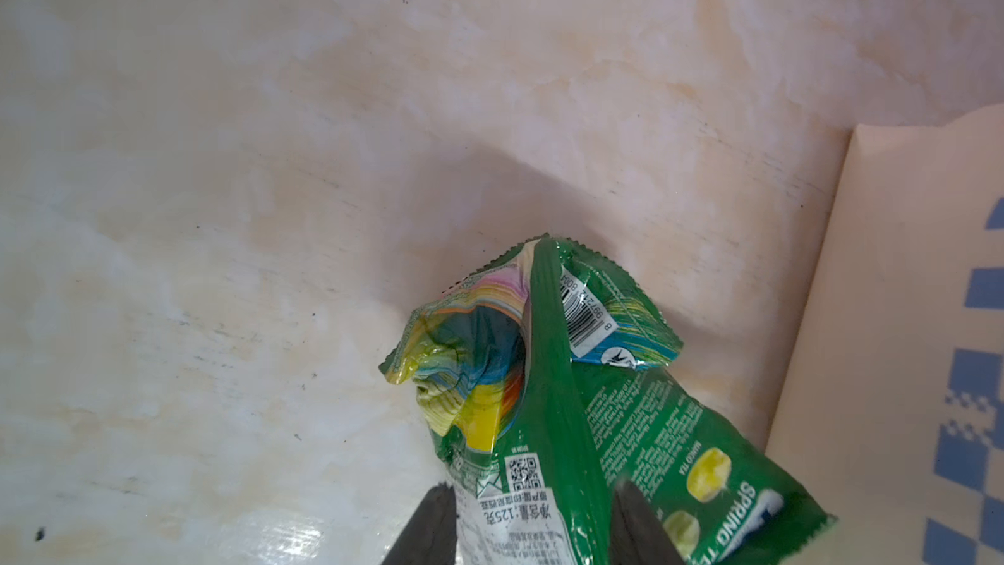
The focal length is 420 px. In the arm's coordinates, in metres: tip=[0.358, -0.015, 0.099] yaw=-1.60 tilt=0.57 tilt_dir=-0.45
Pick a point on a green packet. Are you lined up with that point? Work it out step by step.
Green packet: at (571, 433)
Going straight down, the gripper lands at: (502, 463)
Error right in the image ~ 0.017 m
Error up in the image ~ 0.009 m
Image right, in the arm's axes = (cos(yaw), sin(yaw)) = (cos(-1.60), sin(-1.60)) = (-0.029, -1.000)
Image up, in the arm's axes = (-sin(yaw), cos(yaw)) = (1.000, -0.029)
Move = error right * image right + error up * image up = 0.017 * (-0.029, -1.000) + 0.009 * (1.000, -0.029) = (0.009, -0.017) m
Goal = tip + move = (0.358, -0.015) + (0.009, -0.017) = (0.367, -0.032) m
Length of the move = sqrt(0.009**2 + (-0.017)**2) = 0.019 m
Lined up (within 0.02 m)? 0.019 < 0.02, so yes
